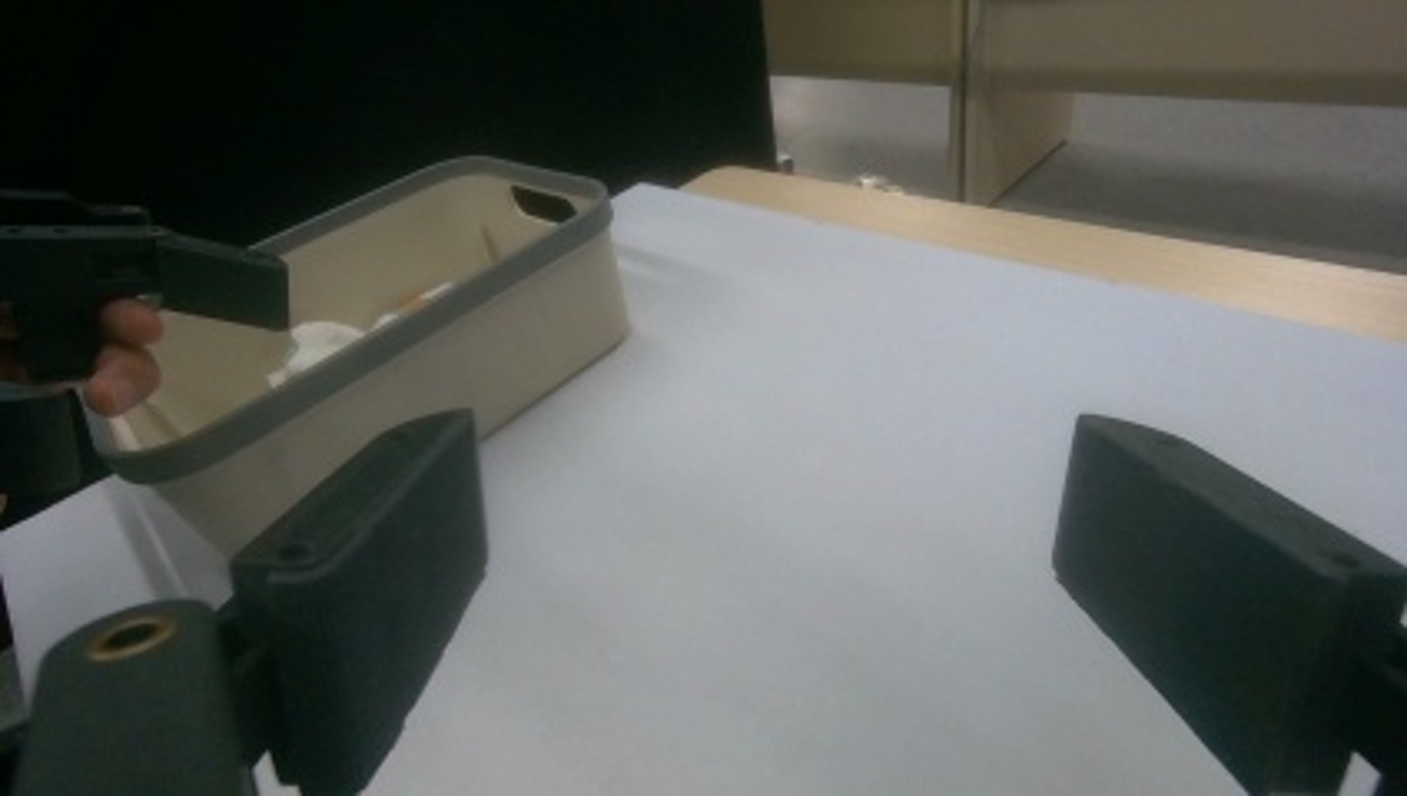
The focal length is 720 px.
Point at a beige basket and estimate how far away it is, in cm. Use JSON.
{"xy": [486, 223], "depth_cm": 52.0}
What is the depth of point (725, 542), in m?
0.302
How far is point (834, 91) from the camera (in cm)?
280.9
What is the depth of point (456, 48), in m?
1.005
